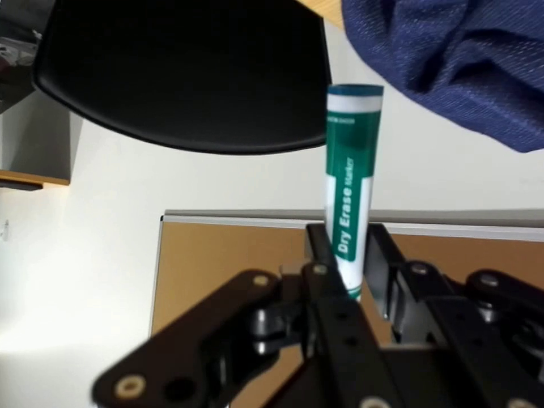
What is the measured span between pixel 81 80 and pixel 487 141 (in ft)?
2.03

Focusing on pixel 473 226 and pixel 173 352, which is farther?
pixel 473 226

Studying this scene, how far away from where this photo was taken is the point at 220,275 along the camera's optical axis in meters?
1.08

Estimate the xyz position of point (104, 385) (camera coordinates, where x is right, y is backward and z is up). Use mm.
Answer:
(-33, -81, -36)

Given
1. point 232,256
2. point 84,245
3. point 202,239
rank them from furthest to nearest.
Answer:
point 84,245
point 202,239
point 232,256

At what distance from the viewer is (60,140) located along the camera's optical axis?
81.67 inches

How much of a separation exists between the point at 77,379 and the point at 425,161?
5.269ft

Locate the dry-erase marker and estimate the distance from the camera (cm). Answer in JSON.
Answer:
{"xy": [352, 165], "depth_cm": 14.2}

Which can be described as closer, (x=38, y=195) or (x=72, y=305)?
(x=72, y=305)

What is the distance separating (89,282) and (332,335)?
1.77m

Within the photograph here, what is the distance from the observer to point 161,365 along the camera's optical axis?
8.7 cm

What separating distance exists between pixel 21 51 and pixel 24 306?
131.1cm

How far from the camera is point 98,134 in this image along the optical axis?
1752 mm

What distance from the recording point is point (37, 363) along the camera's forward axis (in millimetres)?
2007

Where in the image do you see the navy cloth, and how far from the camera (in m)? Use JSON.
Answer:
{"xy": [509, 74], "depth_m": 0.294}

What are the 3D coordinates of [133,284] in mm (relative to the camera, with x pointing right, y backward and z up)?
(-474, -1415, -276)

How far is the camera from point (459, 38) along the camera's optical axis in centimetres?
31.0

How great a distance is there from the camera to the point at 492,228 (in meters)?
0.64

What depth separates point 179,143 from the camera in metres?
0.67
